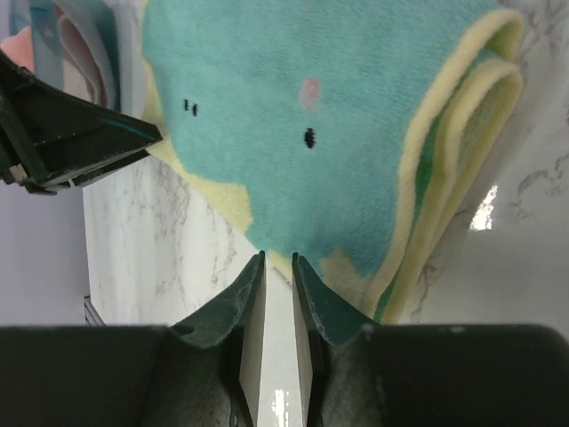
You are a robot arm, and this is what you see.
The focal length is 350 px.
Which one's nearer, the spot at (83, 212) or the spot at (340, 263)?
Pretty sure it's the spot at (340, 263).
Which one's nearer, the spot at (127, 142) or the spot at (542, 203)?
Pretty sure it's the spot at (542, 203).
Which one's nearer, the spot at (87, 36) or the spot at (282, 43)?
Pretty sure it's the spot at (282, 43).
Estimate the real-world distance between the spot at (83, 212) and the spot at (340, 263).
Around 70.7 centimetres.
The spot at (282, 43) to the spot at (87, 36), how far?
Around 32.3 centimetres, point to point.
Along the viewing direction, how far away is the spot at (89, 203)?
The depth is 60.6 centimetres.
